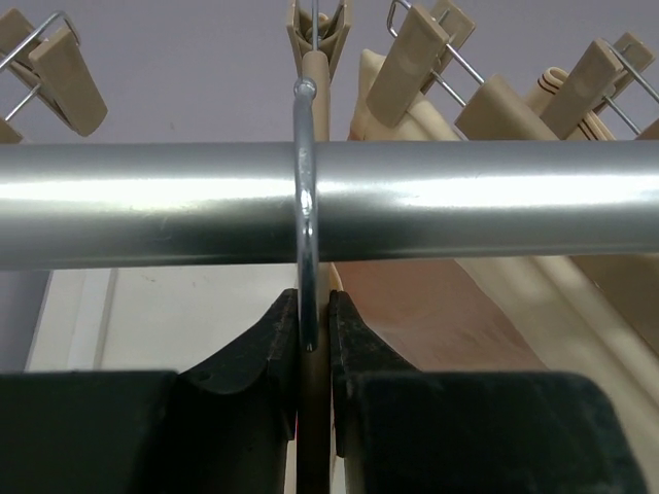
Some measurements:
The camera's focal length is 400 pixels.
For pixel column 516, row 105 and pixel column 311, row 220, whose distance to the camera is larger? Pixel column 516, row 105, I'd say.
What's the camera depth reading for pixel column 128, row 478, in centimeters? I'd estimate 3.0 cm.
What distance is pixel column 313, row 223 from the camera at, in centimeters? Pixel column 313, row 223 sits about 9.3 cm away.
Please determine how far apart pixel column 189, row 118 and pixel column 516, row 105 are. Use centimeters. That's roughly 37.7 cm.
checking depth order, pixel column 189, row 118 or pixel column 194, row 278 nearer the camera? That would be pixel column 189, row 118.
